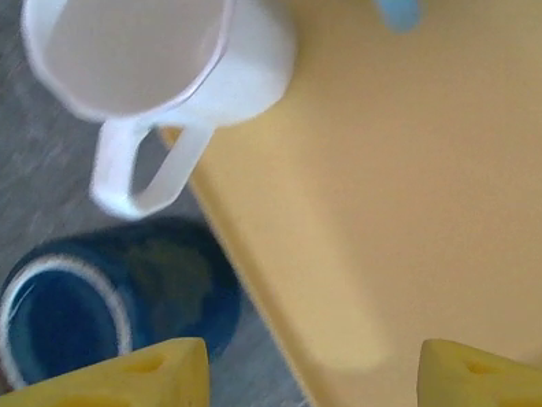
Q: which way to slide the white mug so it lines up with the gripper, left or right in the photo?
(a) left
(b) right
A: (b)
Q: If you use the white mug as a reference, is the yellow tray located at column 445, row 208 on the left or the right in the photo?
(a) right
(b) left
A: (a)
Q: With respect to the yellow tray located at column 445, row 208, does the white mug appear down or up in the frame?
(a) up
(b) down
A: (a)
